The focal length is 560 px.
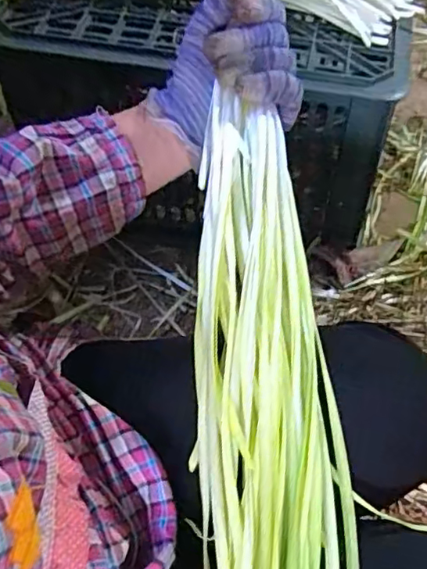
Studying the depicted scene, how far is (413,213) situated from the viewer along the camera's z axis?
0.919 metres

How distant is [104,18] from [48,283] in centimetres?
35.6

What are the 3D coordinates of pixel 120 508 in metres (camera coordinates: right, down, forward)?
(-0.060, 0.151, 0.366)

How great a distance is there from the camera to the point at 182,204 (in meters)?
0.848

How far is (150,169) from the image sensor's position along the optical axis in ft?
1.435

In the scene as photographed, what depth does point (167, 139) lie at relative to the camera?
16.56 inches

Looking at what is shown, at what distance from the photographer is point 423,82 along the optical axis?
110.7 cm

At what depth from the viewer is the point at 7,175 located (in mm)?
390

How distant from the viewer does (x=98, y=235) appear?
0.455 metres

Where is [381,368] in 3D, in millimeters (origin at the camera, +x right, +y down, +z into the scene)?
(126, 64, 404)

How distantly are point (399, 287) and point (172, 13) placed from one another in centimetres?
45.0

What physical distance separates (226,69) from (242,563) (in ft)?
1.045

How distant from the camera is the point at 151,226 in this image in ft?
2.956

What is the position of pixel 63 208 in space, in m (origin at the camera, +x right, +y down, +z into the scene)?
(-0.101, -0.049, 0.409)

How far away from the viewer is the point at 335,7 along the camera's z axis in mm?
679
